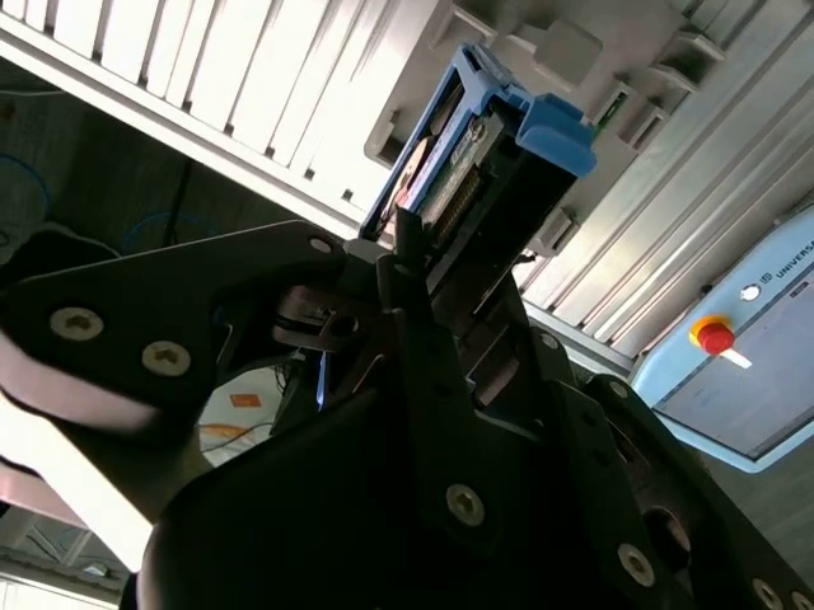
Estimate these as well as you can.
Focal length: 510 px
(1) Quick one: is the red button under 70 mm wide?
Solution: yes
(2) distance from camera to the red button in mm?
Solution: approximately 461 mm
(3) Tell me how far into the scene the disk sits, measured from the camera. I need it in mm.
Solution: approximately 152 mm
